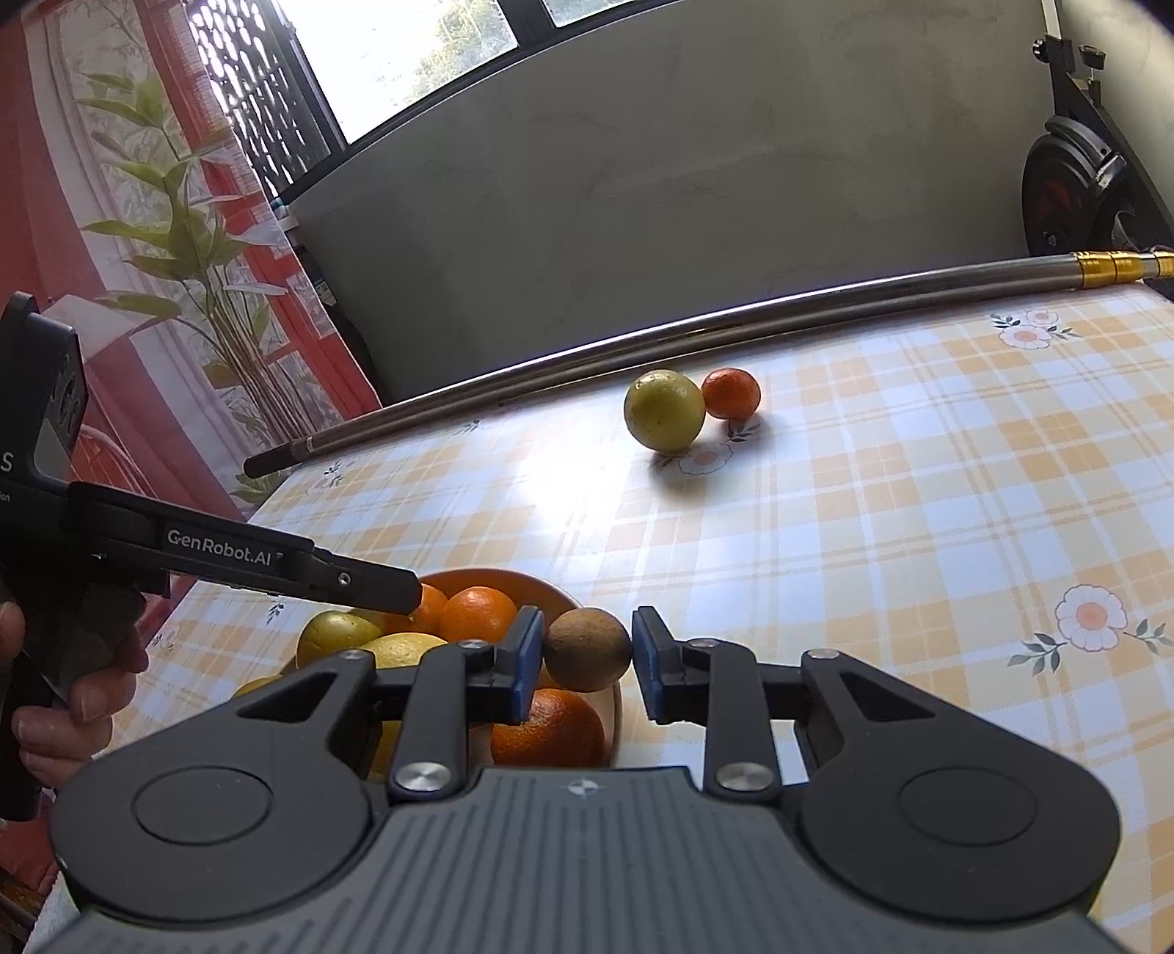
<question>Would the lens need a longer focus distance for the small brown round fruit near x=585, y=647 than for the yellow fruit near x=662, y=405?</question>
<answer>no</answer>
<question>With +z pointing forward from the camera, does the small brown round fruit near x=585, y=647 have the greater z coordinate compared with the metal pole near x=519, y=382?</question>
<answer>no</answer>
